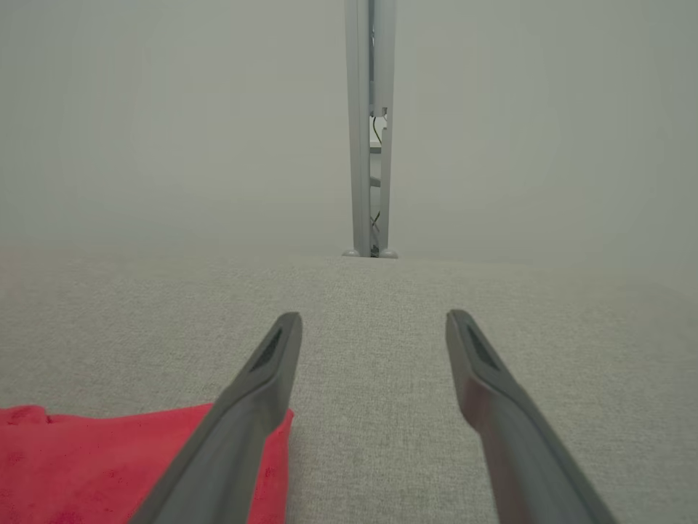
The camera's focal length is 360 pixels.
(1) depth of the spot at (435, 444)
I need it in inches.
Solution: 7.2 inches
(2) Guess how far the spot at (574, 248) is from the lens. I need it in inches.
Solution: 25.9 inches
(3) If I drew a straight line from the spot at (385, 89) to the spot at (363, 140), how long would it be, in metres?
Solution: 0.087 metres
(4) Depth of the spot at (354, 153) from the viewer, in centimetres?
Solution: 64.9 centimetres
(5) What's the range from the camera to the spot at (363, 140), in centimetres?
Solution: 64.0 centimetres
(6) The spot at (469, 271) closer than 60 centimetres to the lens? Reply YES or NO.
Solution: YES
